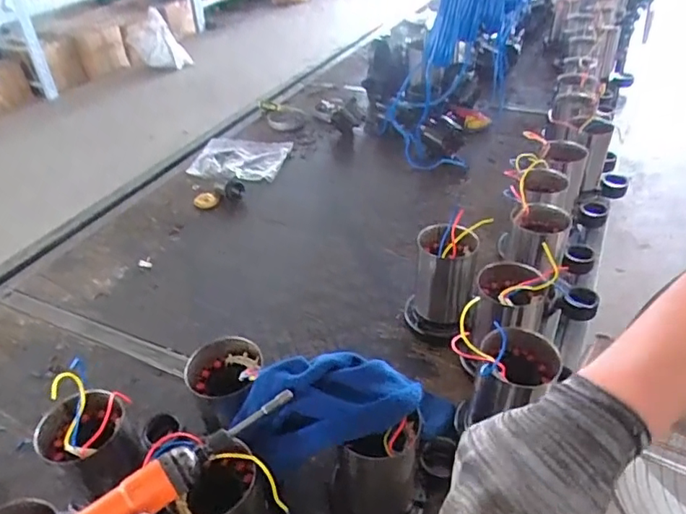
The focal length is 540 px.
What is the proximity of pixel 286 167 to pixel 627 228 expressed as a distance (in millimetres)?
1670

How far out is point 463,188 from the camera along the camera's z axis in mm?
1298

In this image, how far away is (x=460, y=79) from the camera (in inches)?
58.33

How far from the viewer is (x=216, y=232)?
119.6 centimetres

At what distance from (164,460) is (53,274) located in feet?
2.426

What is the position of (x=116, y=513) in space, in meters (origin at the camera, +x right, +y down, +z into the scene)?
(-0.200, 0.227, 0.475)

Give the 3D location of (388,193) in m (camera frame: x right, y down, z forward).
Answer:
(0.109, -0.151, 1.281)

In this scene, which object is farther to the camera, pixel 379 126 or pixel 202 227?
pixel 379 126

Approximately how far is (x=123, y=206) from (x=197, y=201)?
0.188m

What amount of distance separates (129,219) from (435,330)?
0.773 metres

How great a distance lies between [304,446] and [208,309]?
45.3 cm

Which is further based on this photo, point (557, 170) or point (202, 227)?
point (202, 227)

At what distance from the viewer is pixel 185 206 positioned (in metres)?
1.262

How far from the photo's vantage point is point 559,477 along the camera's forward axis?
0.333 meters

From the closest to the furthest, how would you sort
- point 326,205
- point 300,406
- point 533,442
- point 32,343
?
1. point 533,442
2. point 300,406
3. point 32,343
4. point 326,205

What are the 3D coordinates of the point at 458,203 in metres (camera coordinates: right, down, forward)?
(0.266, -0.124, 1.243)

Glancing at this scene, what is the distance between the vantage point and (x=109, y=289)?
3.398 ft

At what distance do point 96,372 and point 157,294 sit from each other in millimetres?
195

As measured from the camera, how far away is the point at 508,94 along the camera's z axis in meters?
1.741

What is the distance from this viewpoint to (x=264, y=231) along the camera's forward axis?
3.973 feet

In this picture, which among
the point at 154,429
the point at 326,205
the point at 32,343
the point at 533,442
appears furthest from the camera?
the point at 326,205

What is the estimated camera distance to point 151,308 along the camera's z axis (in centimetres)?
98.3

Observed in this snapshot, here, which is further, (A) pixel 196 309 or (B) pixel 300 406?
(A) pixel 196 309
